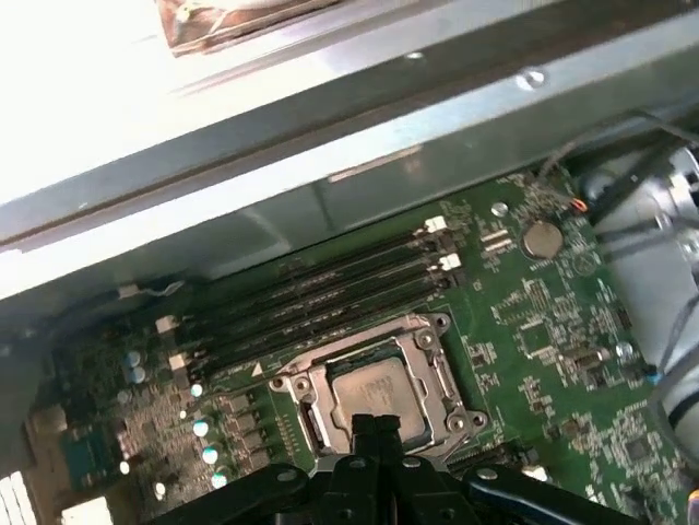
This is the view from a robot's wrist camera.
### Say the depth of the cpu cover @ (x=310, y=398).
around 230 millimeters

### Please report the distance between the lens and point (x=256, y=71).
around 268 millimeters

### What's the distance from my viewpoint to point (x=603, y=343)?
around 233 millimeters

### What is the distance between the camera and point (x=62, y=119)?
around 267 millimeters

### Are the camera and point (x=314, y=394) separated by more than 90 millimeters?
yes

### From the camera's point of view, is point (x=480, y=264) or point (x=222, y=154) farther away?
point (x=480, y=264)

